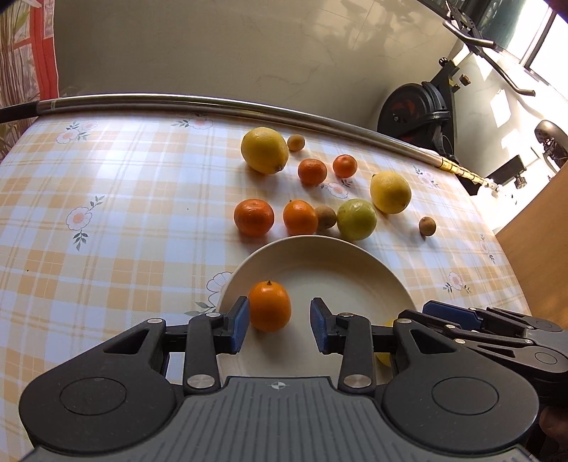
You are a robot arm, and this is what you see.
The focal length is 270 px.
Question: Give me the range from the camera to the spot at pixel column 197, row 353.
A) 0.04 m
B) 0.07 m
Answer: B)

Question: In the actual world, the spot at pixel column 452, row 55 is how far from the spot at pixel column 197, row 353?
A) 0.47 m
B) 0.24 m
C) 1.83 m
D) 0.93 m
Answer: C)

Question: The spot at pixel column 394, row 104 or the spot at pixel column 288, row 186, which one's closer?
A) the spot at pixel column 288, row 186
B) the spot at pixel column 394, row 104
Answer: A)

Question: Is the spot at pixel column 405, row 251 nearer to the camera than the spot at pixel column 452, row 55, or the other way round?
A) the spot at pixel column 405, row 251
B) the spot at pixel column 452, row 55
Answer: A)

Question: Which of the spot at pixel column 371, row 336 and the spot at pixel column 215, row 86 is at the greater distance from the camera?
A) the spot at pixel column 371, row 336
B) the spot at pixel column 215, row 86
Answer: B)

